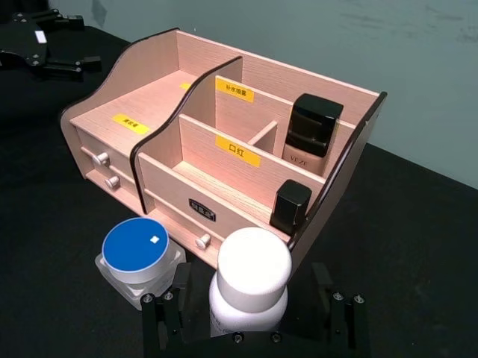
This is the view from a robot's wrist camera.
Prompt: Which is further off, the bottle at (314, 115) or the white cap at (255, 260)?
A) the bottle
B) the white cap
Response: A) the bottle

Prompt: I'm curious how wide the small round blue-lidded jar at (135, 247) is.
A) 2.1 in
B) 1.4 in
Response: A) 2.1 in

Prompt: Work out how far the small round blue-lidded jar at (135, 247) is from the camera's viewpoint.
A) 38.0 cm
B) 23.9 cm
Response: B) 23.9 cm

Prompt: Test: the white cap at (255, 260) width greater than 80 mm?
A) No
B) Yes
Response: A) No

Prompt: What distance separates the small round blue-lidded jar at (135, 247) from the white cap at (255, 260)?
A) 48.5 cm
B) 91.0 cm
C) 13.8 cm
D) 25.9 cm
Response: C) 13.8 cm

